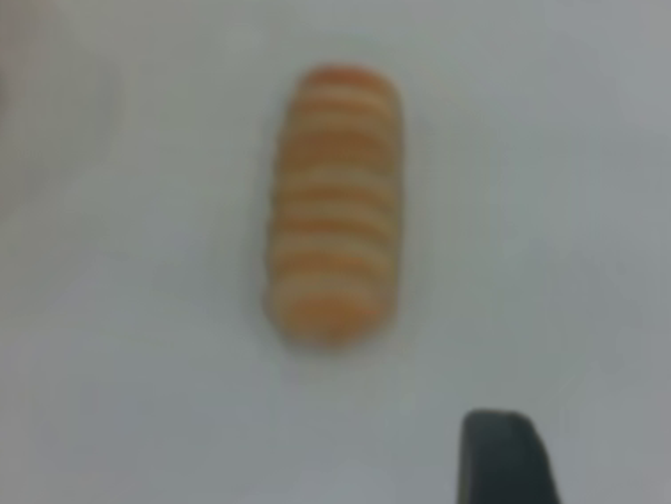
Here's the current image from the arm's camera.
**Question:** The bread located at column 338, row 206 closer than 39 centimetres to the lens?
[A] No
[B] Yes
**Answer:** A

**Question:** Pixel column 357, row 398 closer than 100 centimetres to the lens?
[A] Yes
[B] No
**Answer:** A

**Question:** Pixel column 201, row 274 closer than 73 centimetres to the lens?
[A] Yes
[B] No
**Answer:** A

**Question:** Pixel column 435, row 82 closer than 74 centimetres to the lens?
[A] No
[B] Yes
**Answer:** B

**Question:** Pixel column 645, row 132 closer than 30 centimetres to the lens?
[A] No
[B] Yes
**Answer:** A

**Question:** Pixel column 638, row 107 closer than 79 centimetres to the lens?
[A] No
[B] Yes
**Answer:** B

